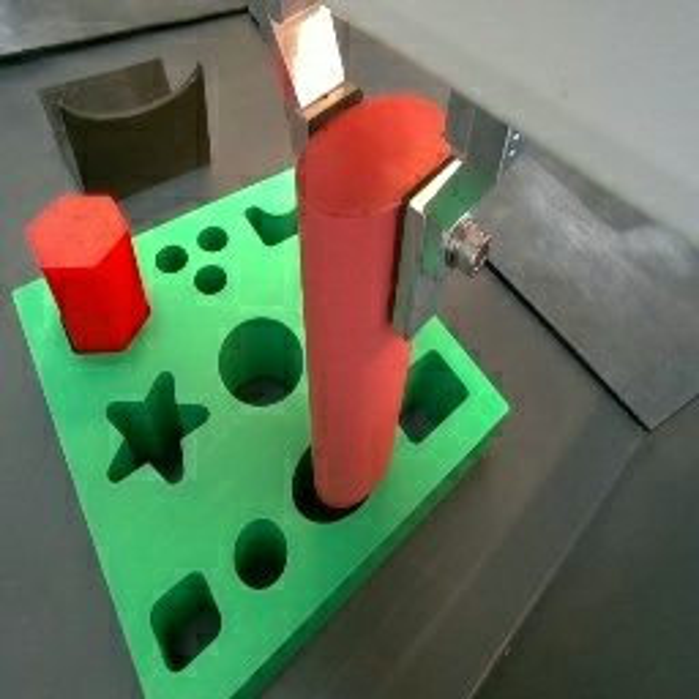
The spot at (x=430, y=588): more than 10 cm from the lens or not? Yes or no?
yes
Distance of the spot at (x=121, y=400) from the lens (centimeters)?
24.2
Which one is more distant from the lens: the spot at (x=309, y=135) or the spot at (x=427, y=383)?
spot at (x=427, y=383)
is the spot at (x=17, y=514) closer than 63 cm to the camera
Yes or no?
yes
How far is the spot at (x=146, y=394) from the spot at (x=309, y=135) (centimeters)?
16.5
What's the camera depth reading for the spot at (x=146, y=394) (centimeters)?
24.6
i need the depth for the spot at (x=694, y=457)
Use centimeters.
26.0
